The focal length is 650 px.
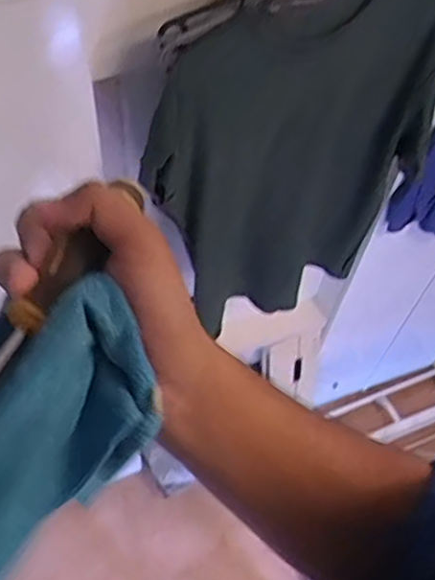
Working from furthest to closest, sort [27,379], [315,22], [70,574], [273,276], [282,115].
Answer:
[70,574] → [273,276] → [282,115] → [315,22] → [27,379]

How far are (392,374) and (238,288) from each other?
134.2 centimetres

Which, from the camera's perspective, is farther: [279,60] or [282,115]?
[282,115]

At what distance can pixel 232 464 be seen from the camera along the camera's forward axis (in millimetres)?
371

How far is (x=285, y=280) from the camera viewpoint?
1447 mm

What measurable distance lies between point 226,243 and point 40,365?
3.457 feet

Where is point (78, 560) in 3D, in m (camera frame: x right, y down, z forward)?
(-0.482, 0.935, 2.188)

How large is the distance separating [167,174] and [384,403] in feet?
6.297

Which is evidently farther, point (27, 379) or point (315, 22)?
point (315, 22)

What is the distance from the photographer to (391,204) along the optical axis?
1444mm

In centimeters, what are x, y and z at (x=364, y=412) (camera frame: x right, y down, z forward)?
(59.5, 49.8, 265.6)

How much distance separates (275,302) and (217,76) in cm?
55.7

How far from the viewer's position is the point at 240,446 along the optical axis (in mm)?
369

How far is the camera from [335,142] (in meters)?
1.334

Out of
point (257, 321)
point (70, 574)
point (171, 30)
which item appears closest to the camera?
point (171, 30)

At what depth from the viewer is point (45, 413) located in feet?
0.957

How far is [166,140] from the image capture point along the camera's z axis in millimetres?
967

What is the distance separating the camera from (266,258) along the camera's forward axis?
140.4 centimetres

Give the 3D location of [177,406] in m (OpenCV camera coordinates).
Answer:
(-0.021, 0.062, 0.343)

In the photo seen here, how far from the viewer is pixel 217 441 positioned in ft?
1.186

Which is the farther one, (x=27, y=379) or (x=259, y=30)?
(x=259, y=30)

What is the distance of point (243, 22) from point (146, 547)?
6.626ft

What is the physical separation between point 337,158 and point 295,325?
2.364 feet
